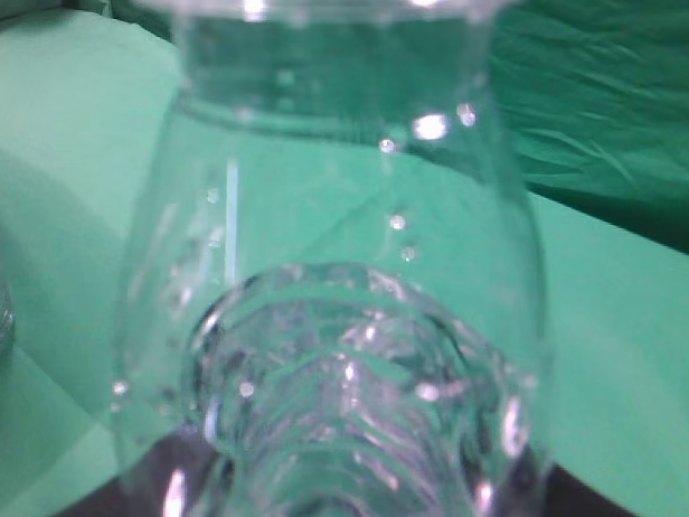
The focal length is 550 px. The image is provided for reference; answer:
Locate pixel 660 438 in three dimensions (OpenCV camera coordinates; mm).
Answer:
(170, 97, 302)

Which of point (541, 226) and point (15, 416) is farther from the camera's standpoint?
point (541, 226)

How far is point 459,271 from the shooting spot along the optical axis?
36.5 cm

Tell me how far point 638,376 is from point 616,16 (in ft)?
0.837

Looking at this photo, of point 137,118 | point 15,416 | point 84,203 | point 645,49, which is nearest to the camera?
point 15,416

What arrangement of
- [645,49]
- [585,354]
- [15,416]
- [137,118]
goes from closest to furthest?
[15,416] < [585,354] < [645,49] < [137,118]

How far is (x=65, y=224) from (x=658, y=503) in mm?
420

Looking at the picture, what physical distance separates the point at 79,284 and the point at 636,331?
0.367m

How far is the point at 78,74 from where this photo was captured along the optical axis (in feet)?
2.050

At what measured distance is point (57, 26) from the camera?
741 millimetres

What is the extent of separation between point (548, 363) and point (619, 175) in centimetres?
19.2

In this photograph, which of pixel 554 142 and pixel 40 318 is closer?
pixel 40 318

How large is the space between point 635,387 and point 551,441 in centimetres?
6.8

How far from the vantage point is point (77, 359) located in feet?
1.074

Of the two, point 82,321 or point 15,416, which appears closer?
point 15,416

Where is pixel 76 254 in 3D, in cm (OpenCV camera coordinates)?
(-19.1, -0.3, 39.5)

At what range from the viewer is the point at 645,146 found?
42.1 cm

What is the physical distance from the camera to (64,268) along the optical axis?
1.261 ft

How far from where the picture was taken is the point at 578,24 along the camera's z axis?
0.413 meters

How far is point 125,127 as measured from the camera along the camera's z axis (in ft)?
1.749

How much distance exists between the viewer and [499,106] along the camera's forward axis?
0.480 meters

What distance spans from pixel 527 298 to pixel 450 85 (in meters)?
0.207

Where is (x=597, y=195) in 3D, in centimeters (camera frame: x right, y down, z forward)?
(21.0, -5.3, 45.6)
